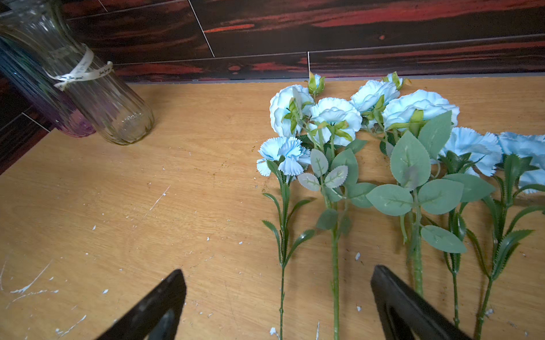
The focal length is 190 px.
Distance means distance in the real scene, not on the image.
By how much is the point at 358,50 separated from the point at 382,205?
296 mm

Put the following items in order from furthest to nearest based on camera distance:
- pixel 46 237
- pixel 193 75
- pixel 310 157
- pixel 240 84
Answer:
pixel 193 75 → pixel 240 84 → pixel 46 237 → pixel 310 157

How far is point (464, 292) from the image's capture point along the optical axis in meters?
0.177

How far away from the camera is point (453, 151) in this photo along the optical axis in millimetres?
216

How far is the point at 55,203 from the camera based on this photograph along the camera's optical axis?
13.90 inches

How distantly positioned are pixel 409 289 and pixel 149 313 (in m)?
0.103

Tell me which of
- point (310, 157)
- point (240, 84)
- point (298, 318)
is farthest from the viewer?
point (240, 84)

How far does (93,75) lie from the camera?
0.328 m

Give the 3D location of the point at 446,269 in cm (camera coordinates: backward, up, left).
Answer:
(-18.9, -9.2, -17.2)

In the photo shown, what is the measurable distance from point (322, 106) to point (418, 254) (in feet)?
0.631

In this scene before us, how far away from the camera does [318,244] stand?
227 mm

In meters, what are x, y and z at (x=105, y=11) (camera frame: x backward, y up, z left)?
(-0.446, 0.342, 0.386)

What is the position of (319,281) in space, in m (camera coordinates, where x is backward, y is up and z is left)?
(-0.207, -0.111, -0.050)

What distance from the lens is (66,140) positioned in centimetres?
46.5

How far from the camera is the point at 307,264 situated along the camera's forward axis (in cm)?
21.8

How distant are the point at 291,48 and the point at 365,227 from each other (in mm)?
348

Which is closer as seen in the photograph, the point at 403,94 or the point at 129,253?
the point at 129,253

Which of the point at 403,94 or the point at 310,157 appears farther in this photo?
the point at 403,94

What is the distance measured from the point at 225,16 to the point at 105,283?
1.507ft

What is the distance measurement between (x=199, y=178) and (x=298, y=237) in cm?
18.7

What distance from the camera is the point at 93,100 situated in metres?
0.345

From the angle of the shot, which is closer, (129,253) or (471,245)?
(471,245)

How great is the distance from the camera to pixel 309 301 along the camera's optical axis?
7.83 inches
